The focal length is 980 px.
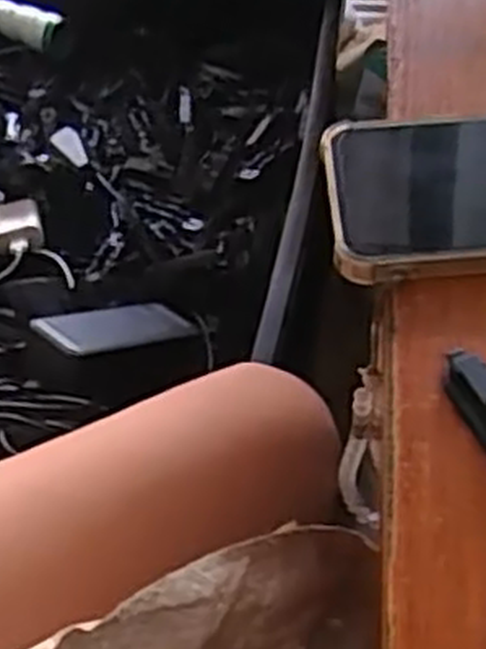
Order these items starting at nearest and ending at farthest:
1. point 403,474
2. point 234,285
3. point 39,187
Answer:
point 403,474, point 234,285, point 39,187

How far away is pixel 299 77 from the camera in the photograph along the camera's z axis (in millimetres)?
1008

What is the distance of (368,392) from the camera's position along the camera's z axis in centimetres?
39.8

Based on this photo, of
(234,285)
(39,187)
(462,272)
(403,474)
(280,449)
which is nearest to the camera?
(403,474)

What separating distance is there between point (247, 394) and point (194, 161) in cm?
49.9

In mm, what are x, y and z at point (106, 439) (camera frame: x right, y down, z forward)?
(-62, 53, 455)

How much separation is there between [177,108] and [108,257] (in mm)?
206

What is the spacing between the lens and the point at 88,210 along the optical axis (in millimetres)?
902

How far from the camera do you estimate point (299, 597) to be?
333 millimetres

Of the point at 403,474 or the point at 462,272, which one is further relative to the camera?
the point at 462,272

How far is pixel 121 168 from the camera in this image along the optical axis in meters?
0.946

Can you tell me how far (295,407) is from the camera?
468 millimetres

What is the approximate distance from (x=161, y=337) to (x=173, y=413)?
28.7cm

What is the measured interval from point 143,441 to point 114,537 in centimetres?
4.5

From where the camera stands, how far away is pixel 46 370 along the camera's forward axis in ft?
2.236

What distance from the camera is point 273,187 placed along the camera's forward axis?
90.7 cm

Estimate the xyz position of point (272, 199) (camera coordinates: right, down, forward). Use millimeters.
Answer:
(27, -113, 897)

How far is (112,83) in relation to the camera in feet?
3.348

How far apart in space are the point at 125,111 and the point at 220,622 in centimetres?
76.0

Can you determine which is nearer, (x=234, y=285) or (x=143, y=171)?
(x=234, y=285)

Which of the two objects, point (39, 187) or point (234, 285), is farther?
point (39, 187)

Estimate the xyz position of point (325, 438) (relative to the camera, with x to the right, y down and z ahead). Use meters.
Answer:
(0.039, 0.054, 0.462)

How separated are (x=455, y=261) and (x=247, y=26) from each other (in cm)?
75.1
